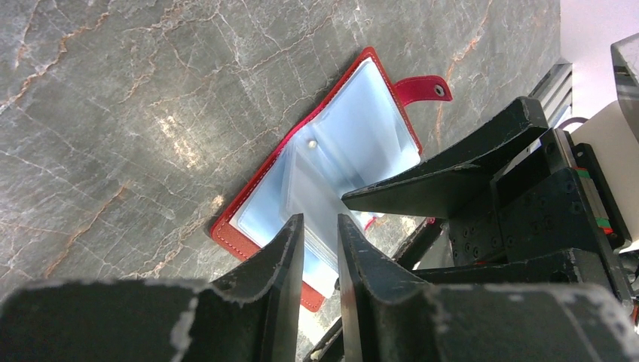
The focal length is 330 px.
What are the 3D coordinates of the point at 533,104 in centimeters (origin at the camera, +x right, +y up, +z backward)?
(10.0, 3.7, -15.5)

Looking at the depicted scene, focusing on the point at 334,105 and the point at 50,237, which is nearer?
the point at 50,237

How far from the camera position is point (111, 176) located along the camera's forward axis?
0.462 feet

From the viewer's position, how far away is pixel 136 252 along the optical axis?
6.00 inches

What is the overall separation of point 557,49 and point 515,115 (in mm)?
432

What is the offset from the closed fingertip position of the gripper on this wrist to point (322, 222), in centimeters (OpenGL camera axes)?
(0.1, -0.7, -6.2)

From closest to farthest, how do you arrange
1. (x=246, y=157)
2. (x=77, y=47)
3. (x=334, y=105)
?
(x=77, y=47), (x=246, y=157), (x=334, y=105)

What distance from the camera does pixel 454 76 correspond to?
0.996ft

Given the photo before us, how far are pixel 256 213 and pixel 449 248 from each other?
24.8 centimetres

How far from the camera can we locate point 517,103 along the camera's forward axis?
15.8 centimetres

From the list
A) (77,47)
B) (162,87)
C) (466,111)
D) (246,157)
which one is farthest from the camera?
(466,111)

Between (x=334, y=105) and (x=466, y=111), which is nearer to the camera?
(x=334, y=105)

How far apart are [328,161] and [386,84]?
7.4 centimetres

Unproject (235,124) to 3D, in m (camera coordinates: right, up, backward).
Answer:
(-0.048, 0.031, -0.174)

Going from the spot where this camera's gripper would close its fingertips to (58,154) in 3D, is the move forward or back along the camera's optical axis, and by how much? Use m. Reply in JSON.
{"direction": "back", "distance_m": 0.021}

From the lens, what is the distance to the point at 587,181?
0.137m

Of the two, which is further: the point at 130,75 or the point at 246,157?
the point at 246,157

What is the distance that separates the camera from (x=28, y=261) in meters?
0.127

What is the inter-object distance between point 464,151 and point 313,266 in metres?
0.120

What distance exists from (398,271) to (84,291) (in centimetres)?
6.9

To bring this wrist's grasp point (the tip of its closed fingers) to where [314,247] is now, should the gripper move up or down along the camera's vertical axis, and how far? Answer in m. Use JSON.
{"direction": "down", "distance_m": 0.024}

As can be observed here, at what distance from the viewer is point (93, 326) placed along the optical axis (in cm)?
3.1

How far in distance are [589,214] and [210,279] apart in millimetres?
179

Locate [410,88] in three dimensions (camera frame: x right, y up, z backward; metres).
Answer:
(0.065, 0.072, -0.249)

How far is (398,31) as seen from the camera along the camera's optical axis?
0.800 ft

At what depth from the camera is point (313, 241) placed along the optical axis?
210 mm

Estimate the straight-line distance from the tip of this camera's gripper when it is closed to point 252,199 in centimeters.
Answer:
5.0
